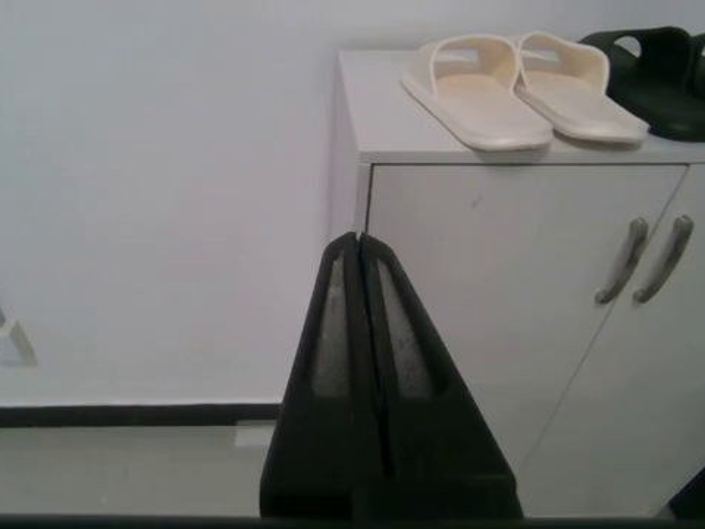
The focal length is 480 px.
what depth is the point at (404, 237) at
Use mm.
312
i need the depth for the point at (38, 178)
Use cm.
49.1
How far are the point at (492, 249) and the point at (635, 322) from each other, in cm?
15.9
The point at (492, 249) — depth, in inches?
13.0
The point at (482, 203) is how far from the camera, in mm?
305
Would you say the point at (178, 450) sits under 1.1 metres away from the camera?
yes
